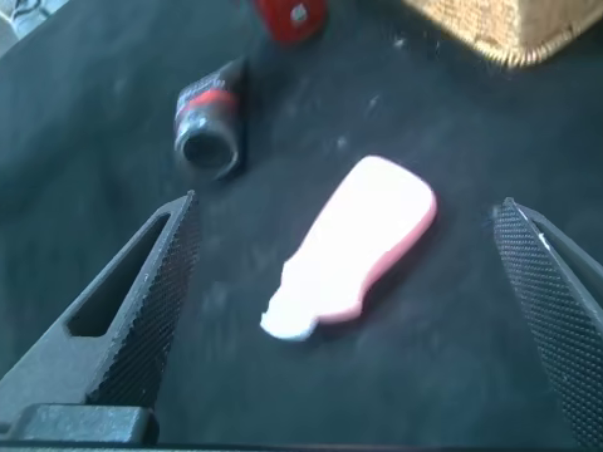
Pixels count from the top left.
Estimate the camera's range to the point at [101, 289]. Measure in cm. 8.8 centimetres
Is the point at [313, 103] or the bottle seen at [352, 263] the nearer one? The bottle seen at [352, 263]
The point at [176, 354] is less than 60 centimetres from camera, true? Yes
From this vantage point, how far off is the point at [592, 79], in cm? 23.2 centimetres
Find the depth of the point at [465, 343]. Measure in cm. 20.4 centimetres
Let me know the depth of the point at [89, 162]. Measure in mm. 410 millimetres
